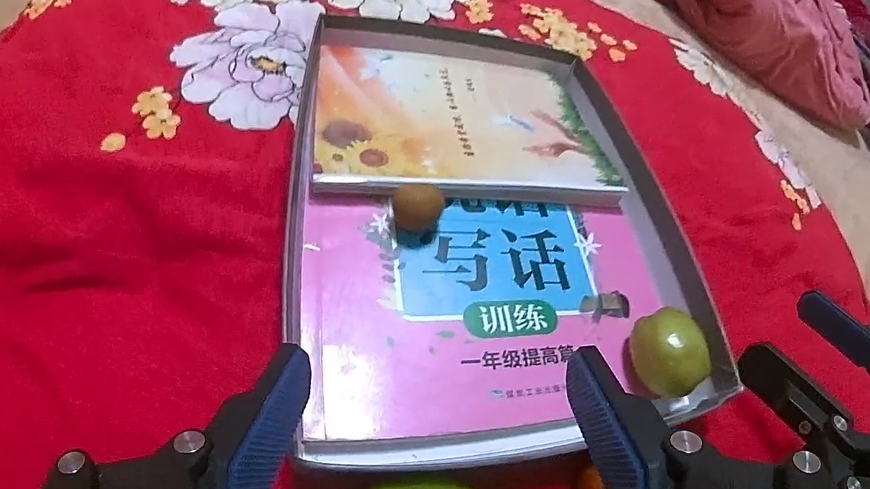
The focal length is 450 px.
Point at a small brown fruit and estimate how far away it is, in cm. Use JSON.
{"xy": [420, 205], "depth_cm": 22.5}
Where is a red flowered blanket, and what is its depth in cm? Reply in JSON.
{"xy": [77, 232], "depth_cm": 17.7}
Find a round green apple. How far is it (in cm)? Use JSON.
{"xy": [670, 351], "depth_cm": 19.2}
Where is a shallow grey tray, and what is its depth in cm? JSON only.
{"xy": [660, 206], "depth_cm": 27.0}
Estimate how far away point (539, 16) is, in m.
0.421
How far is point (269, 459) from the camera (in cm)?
8.4
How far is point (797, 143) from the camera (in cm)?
48.8
